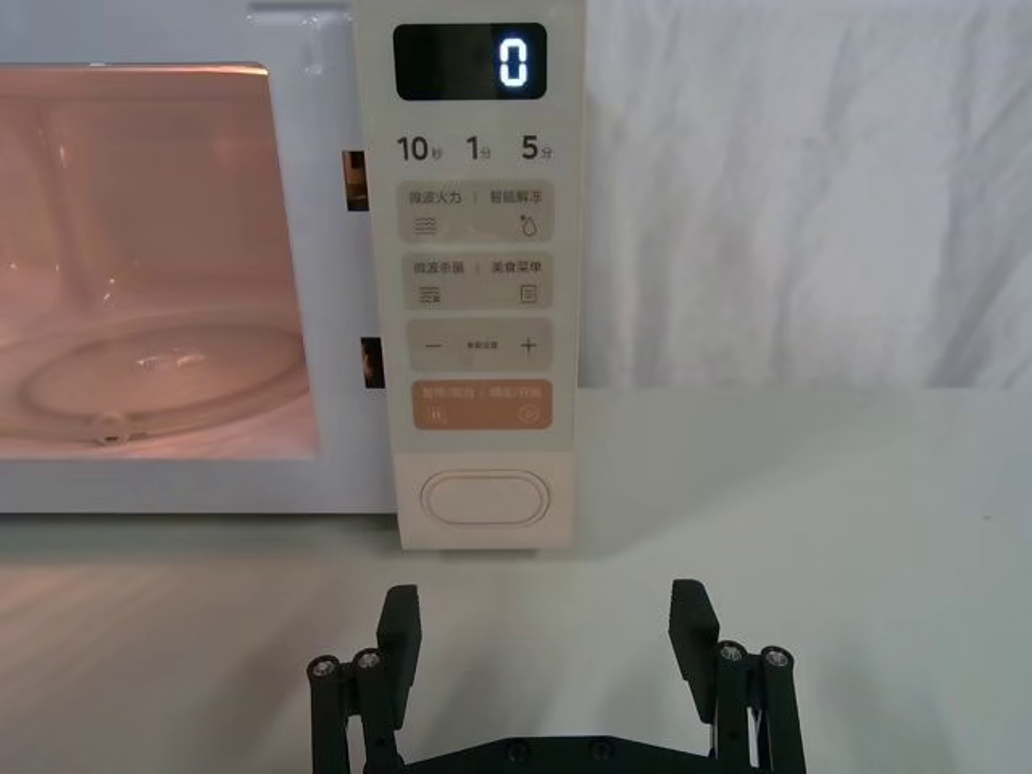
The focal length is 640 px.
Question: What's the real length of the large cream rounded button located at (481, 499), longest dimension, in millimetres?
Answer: 58

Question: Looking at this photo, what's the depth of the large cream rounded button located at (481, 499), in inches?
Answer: 11.3

